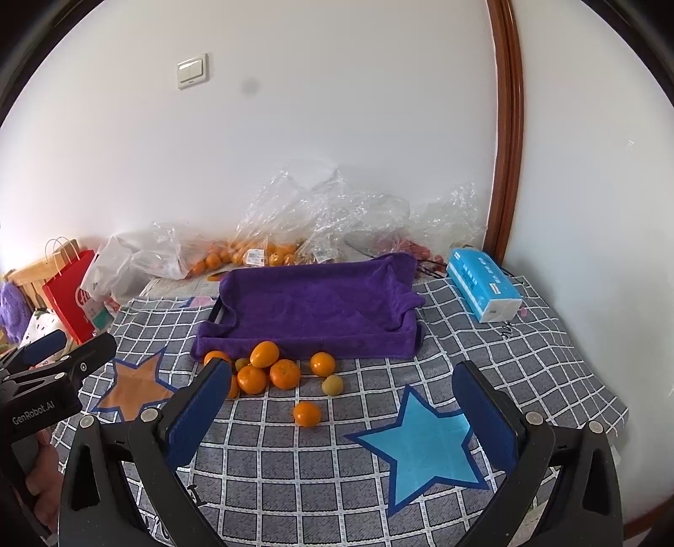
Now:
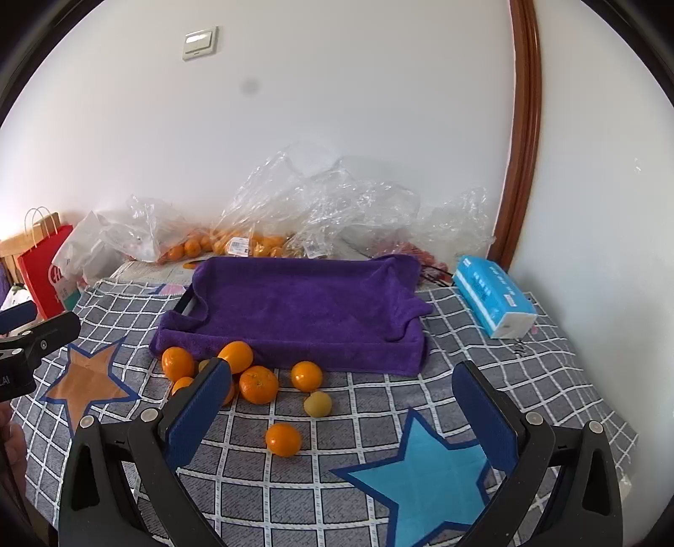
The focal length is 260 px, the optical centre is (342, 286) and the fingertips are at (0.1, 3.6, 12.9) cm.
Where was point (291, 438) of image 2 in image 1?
[313, 413]
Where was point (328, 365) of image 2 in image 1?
[339, 354]
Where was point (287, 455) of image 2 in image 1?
[310, 426]
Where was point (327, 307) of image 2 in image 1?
[336, 306]
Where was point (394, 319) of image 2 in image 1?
[393, 311]
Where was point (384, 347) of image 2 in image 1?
[383, 336]
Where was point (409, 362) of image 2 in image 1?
[404, 347]
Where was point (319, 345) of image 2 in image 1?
[331, 338]
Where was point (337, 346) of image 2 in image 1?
[345, 338]
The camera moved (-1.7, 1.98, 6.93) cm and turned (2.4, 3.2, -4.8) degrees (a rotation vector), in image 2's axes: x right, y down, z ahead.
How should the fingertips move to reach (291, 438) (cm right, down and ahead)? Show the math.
Match in image 1: (313, 413)
Lens distortion: too large to triangulate
Estimated depth ≈ 19.2 cm
Right of the camera ≈ -4.3 cm
Down from the camera ≈ 13.0 cm
From the fingertips = (right, down, depth) - fingertips = (-4.3, 13.0, 19.2) - (0.1, 3.6, 12.9) = (-4.4, 9.4, 6.3) cm
Between the fingers? no
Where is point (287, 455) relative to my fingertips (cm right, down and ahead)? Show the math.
Match in image 1: (310, 426)
Lens distortion: too large to triangulate
Estimated depth ≈ 18.9 cm
Right of the camera ≈ -4.8 cm
Down from the camera ≈ 14.8 cm
From the fingertips = (right, down, depth) - fingertips = (-4.8, 14.8, 18.9) - (0.1, 3.6, 12.9) = (-4.9, 11.2, 6.0) cm
Between the fingers? no
